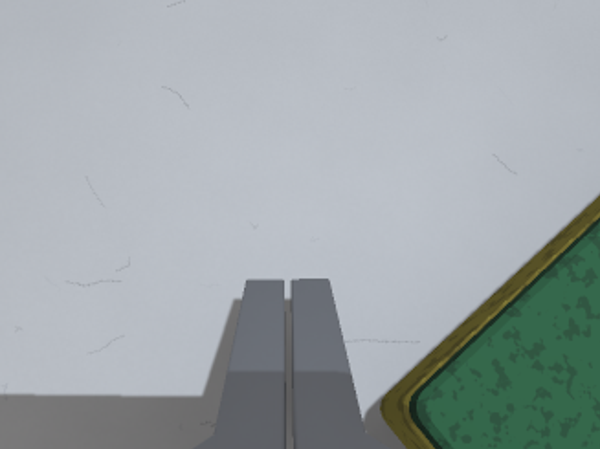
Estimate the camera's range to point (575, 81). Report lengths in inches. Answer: 5.4 in, roughly.
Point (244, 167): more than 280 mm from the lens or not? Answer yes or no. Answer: no
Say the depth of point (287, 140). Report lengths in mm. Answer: Roughly 125 mm from the viewpoint.
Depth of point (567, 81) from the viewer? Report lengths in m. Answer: That's 0.136 m.
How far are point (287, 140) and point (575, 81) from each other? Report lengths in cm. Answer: Estimated: 6.6 cm.
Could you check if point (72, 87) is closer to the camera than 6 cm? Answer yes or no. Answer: no
